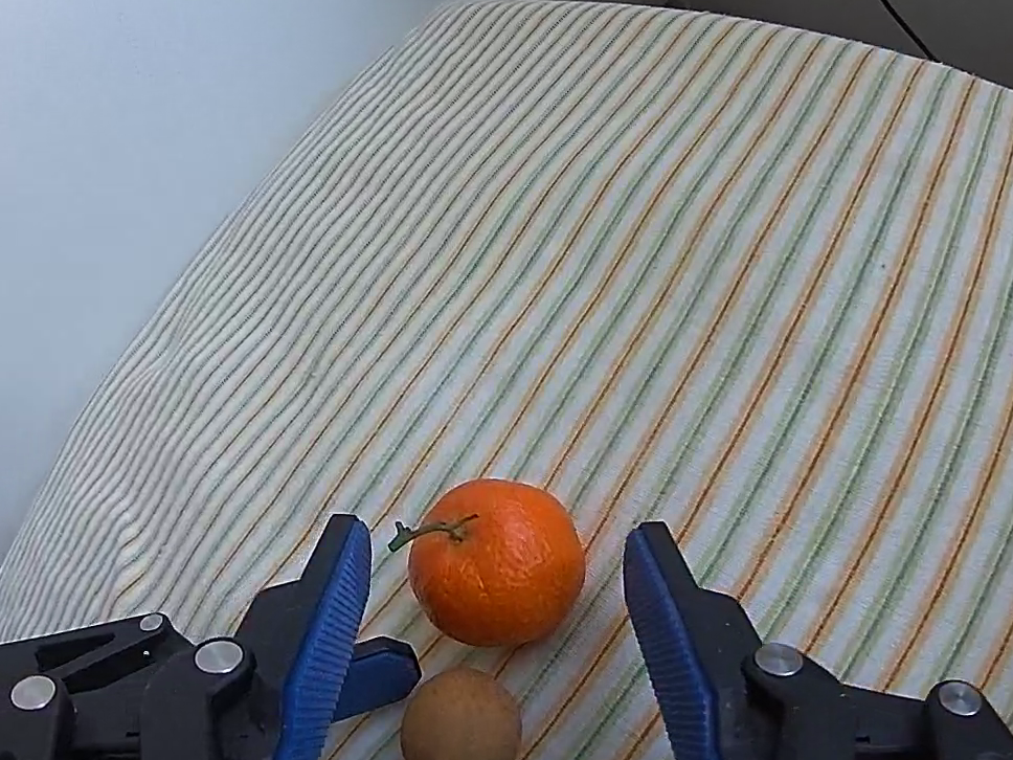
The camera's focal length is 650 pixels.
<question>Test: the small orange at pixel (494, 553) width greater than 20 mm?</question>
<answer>Yes</answer>
